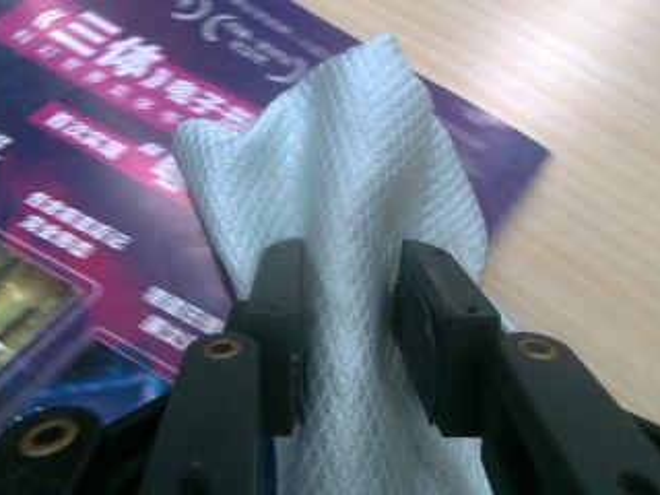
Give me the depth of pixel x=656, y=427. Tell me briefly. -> Its depth is about 6.4 cm.
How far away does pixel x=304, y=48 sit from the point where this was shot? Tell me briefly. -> 15.4 cm from the camera.
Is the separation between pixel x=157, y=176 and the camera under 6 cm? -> No.
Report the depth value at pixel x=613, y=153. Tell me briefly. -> I'd say 16.2 cm.
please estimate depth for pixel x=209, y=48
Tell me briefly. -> Its depth is about 14.9 cm.
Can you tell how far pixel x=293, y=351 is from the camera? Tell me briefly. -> About 7.0 cm.
